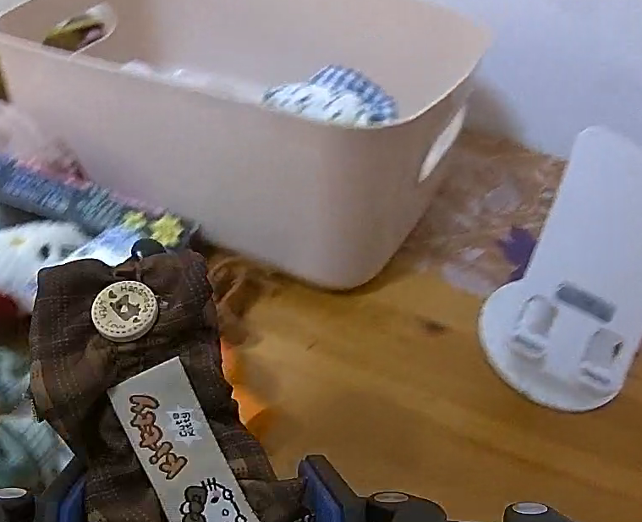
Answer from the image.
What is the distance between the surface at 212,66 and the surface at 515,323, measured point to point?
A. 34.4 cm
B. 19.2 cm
A
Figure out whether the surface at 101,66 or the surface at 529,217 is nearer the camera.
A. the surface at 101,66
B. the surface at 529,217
A
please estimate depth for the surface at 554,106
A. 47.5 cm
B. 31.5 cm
A
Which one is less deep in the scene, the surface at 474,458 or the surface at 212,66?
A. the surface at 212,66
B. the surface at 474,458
B
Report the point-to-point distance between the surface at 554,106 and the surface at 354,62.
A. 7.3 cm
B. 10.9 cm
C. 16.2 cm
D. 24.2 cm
C
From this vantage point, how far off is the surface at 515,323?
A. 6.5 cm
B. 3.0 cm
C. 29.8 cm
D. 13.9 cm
C
